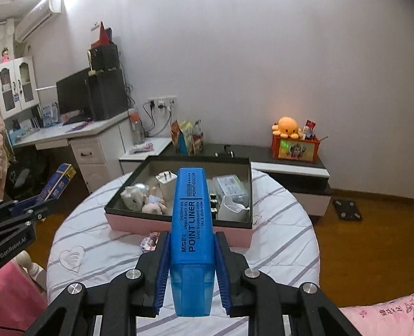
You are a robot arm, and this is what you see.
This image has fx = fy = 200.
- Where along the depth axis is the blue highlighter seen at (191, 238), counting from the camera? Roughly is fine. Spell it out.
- Ten centimetres.
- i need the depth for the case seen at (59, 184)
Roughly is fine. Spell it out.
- Nineteen centimetres.
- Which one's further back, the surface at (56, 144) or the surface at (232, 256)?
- The surface at (56, 144).
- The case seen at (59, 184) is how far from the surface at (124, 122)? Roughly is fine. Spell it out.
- One hundred thirty-four centimetres.
